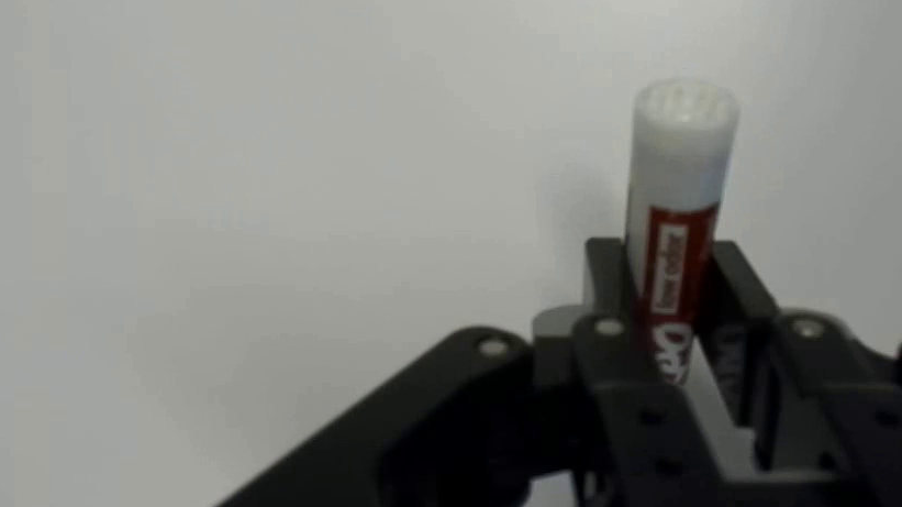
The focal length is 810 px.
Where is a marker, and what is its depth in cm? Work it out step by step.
Position in the image: (685, 109)
Endpoints: (627, 221), (711, 235)
Span in pixels = √((711 − 627)² + (235 − 221)²) = 85 px
Physical span ≈ 1.6 cm
Depth = focal length × physical span / span in pixels = 810 × 1.6 / 85 = 15.2 cm
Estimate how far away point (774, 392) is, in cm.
12.0
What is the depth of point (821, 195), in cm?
21.8
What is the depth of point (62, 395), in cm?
23.0
